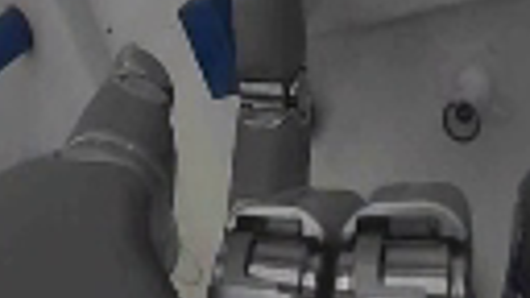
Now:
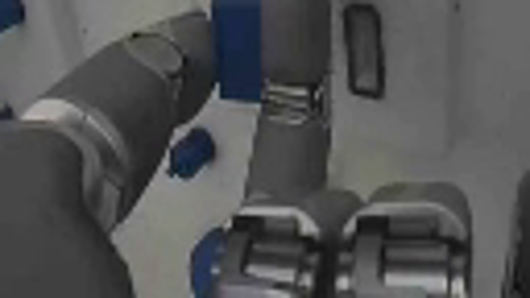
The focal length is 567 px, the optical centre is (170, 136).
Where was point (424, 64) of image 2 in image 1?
out of view
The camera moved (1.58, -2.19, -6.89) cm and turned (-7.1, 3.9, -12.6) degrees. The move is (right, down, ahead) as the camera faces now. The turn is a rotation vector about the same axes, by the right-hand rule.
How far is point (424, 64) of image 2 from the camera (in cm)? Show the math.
In image 1: out of view, so can't triangulate
Estimated depth ≈ 14.6 cm
